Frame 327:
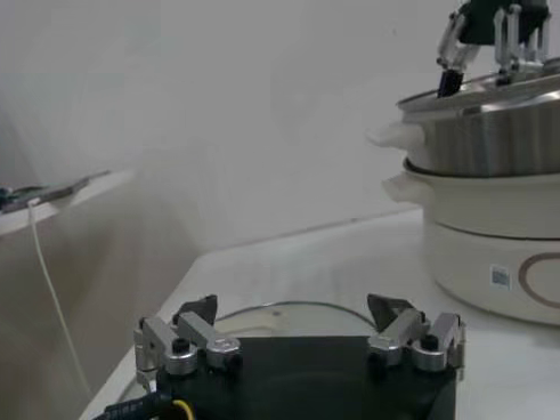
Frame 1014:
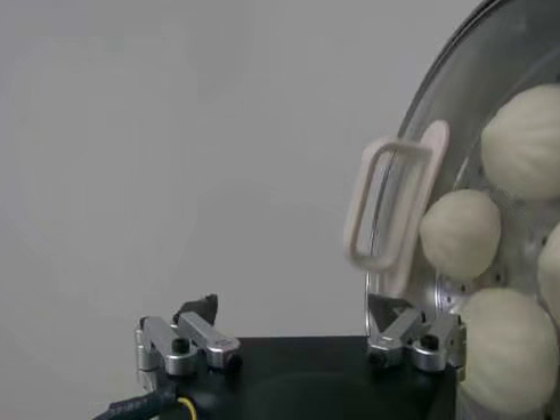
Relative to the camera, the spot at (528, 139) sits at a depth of 233 millimeters.
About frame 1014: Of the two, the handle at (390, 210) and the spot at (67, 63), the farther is the spot at (67, 63).
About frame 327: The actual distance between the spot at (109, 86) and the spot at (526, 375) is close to 765 millimeters.
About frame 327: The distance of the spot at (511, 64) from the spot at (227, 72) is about 485 millimeters.
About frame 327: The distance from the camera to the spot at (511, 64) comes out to 335 millimeters.
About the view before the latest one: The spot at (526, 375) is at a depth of 297 millimeters.
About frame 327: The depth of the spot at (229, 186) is 751 millimeters.
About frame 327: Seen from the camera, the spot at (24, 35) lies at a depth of 701 millimeters.
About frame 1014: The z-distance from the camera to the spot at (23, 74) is 525 millimeters.
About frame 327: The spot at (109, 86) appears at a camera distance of 714 millimeters.
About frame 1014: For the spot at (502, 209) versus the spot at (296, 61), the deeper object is the spot at (296, 61).
